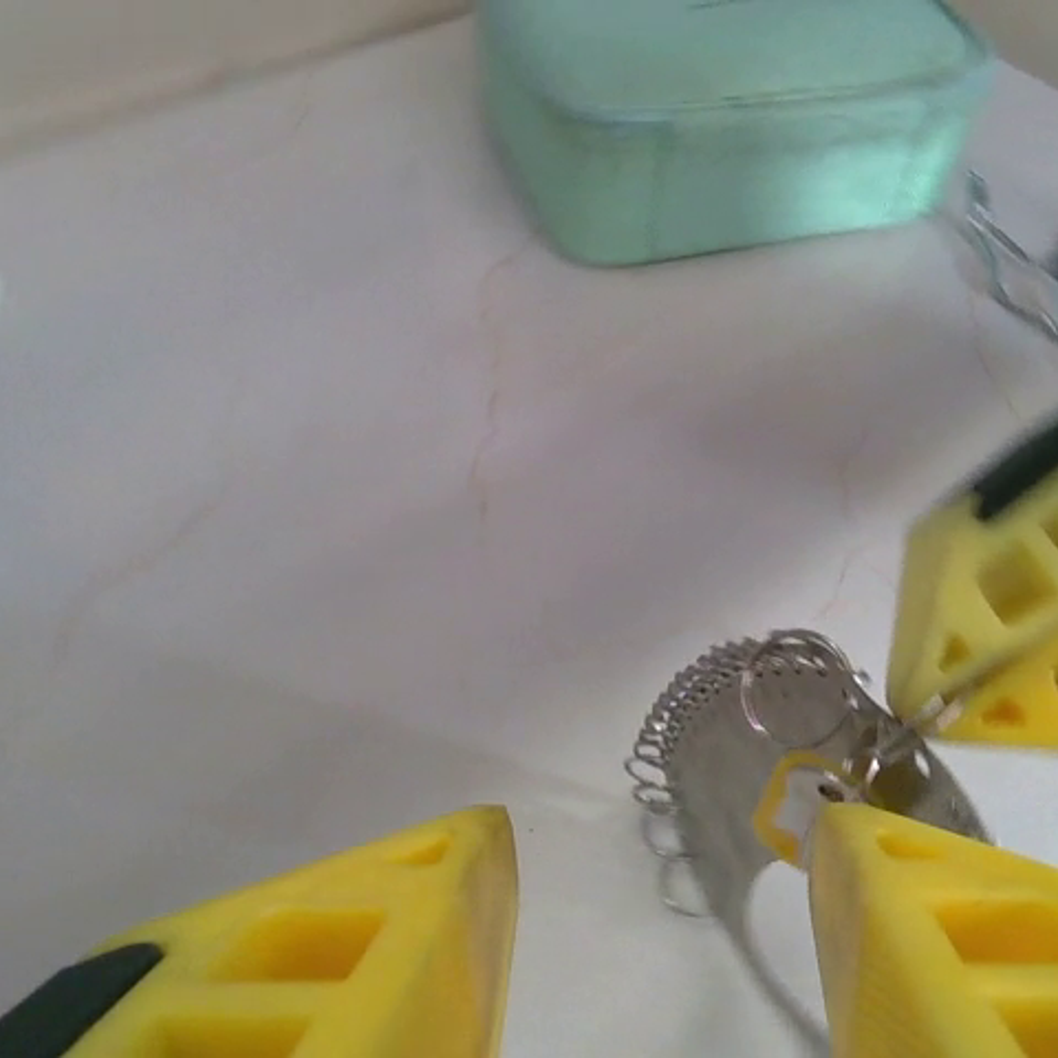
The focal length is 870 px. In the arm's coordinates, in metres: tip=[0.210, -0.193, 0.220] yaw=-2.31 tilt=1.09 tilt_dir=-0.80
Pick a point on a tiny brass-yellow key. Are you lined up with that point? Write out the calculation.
Tiny brass-yellow key: at (790, 799)
Going straight down, the gripper lands at: (585, 1054)
Gap right in the image ≈ 0.030 m
Gap up in the image ≈ 0.028 m
Image right, in the arm's axes = (cos(yaw), sin(yaw)) = (cos(-2.31), sin(-2.31)) = (-0.674, -0.739)
Image up, in the arm's axes = (-sin(yaw), cos(yaw)) = (0.739, -0.674)
Move = gap right × image right + gap up × image up = 0.030 × (-0.674, -0.739) + 0.028 × (0.739, -0.674) = (0.000, -0.041) m
New position = tip + move = (0.210, -0.193) + (0.000, -0.041) = (0.210, -0.234) m
Length of the move = √(0.000² + (-0.041)²) = 0.041 m
Lined up (within 0.02 m)? 0.041 ≥ 0.02, so no
